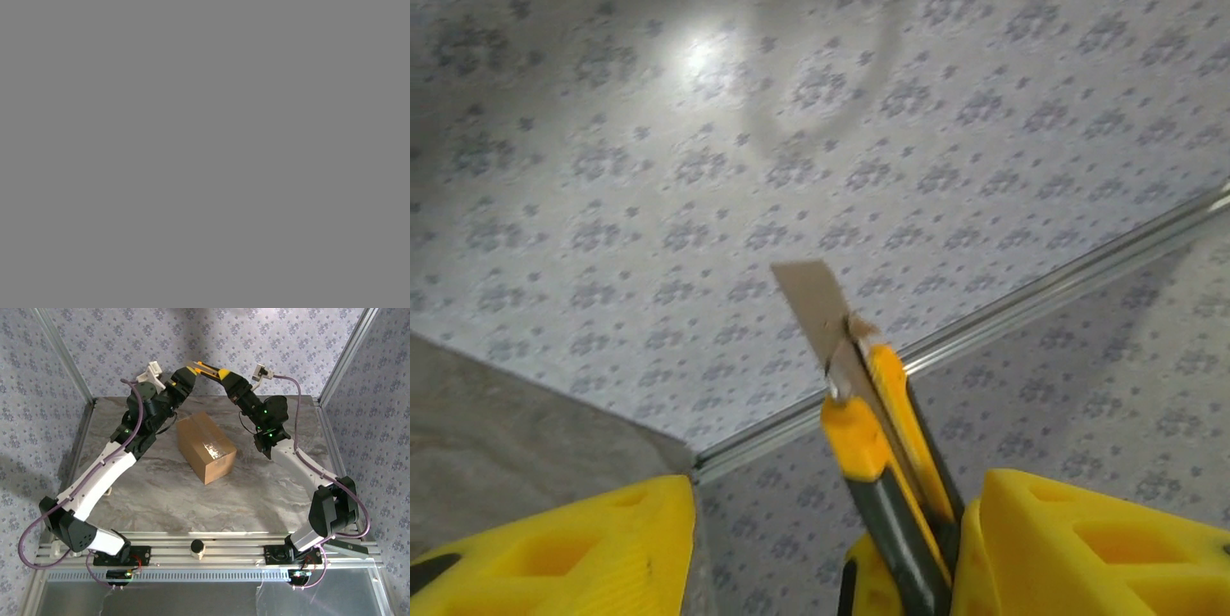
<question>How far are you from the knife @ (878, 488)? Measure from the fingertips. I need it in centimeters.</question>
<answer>3.5</answer>
